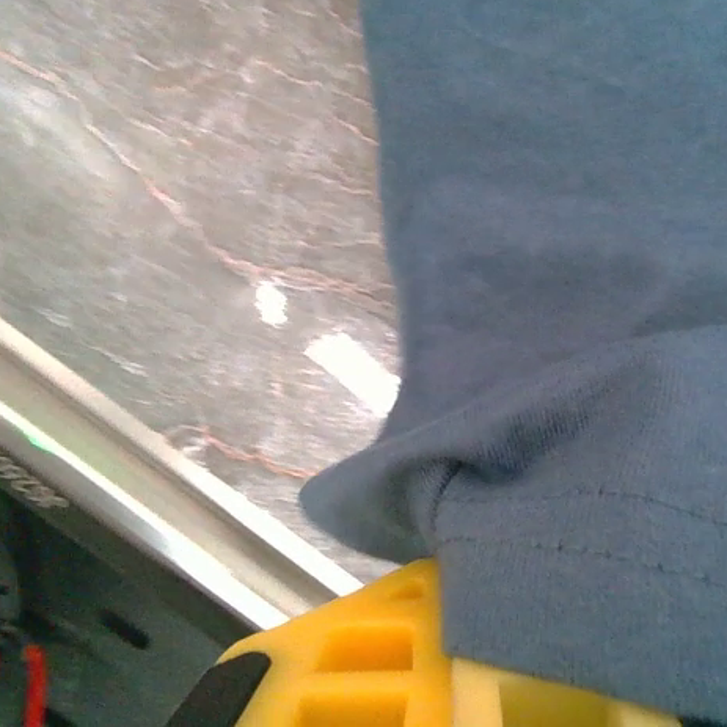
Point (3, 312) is 0.0 cm above the table.
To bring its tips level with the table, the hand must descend 5.7 cm.
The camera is 13.8 cm above the table.
